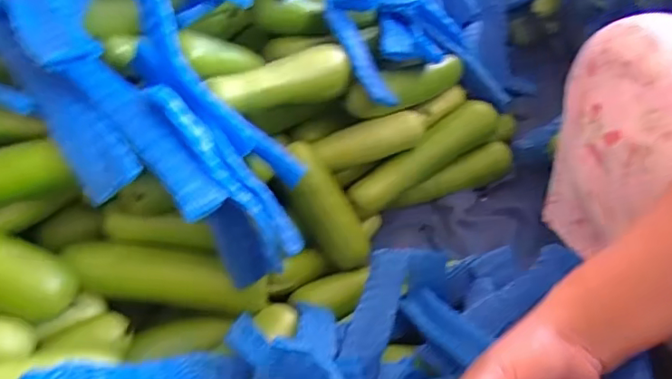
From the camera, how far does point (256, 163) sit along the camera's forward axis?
68.5cm

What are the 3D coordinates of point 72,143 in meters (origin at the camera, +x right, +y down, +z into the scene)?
(-0.259, -0.044, 0.567)

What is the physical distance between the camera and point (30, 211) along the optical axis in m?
0.593

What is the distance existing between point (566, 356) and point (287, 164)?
15.63 inches

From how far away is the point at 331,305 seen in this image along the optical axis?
0.721m

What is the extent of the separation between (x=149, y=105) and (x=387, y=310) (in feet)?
1.123

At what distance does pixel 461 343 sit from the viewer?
0.597m

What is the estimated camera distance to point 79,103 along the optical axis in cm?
57.1

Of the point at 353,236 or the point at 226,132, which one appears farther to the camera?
the point at 353,236

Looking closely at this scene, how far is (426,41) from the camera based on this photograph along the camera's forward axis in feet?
2.717

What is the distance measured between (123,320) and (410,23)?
22.37 inches

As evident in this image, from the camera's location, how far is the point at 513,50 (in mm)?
1071

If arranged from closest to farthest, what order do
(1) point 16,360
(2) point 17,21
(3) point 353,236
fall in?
(1) point 16,360
(2) point 17,21
(3) point 353,236

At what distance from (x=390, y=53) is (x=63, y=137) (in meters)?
0.425

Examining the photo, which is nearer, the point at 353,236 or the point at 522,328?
the point at 522,328

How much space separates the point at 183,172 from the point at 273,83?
0.638 feet

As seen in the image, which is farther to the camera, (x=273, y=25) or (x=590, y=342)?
(x=273, y=25)

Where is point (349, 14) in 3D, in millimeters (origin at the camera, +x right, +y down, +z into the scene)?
(19, -247, 822)

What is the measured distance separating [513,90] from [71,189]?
0.772 m

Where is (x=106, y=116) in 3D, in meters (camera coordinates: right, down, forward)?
(-0.225, -0.071, 0.568)

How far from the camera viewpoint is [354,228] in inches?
30.08

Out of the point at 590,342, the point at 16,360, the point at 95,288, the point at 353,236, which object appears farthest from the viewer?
the point at 353,236

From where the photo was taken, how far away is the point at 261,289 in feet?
2.211
